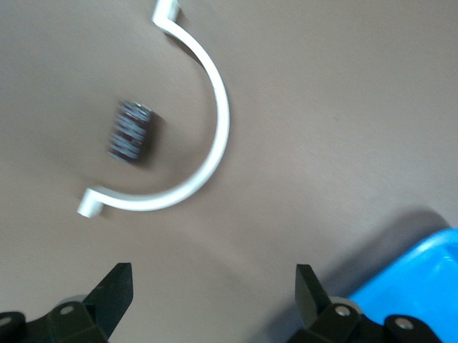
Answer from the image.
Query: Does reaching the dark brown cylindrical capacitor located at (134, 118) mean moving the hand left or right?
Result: Left.
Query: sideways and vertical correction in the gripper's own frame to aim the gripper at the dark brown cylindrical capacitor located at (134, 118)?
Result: Left: 6.8 cm, then up: 10.2 cm.
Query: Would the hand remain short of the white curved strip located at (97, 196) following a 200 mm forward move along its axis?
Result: No.
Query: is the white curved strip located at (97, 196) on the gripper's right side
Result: No.
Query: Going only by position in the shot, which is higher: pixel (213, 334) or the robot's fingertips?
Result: The robot's fingertips.
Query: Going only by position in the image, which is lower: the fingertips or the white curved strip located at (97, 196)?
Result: The fingertips.
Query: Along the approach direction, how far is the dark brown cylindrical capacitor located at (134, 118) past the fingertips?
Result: Approx. 6.9 cm.
